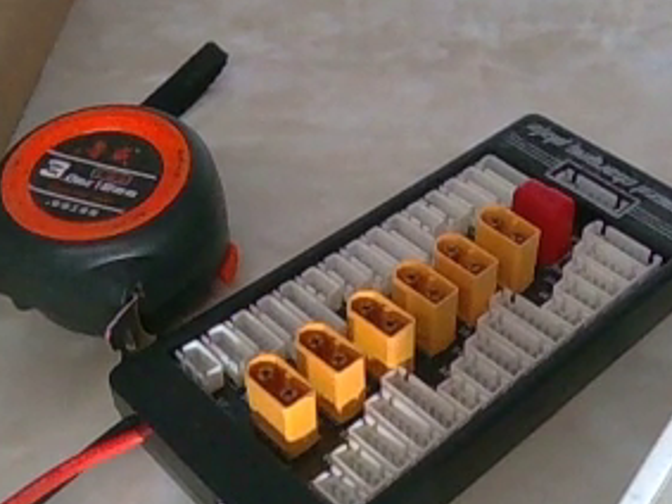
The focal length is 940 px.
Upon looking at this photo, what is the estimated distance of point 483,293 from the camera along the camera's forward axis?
0.21 meters

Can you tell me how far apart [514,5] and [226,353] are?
20.3cm

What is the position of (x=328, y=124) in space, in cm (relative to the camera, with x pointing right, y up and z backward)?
(-0.2, 4.0, -30.0)

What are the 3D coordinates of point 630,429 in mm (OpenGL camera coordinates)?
(67, -40, -208)

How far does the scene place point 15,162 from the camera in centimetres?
22.8

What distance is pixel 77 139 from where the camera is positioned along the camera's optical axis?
234 mm

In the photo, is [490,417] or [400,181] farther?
[400,181]

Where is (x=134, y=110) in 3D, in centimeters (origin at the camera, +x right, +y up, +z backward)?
(-5.0, 3.5, -23.9)

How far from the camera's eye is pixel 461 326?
0.21m

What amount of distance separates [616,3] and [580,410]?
0.639ft

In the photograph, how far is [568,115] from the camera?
0.30m

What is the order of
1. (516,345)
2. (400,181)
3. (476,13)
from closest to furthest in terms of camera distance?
1. (516,345)
2. (400,181)
3. (476,13)

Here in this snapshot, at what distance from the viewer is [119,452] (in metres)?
0.21

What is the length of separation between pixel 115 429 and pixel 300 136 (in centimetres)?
12.3

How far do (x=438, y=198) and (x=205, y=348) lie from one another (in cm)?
7.4

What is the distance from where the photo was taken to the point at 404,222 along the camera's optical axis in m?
0.24

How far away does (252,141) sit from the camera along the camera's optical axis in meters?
0.29

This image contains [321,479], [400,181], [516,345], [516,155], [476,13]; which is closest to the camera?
[321,479]

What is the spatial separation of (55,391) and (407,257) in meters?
0.09

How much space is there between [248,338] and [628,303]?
88 millimetres

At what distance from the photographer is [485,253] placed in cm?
21.2

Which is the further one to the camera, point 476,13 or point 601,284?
point 476,13
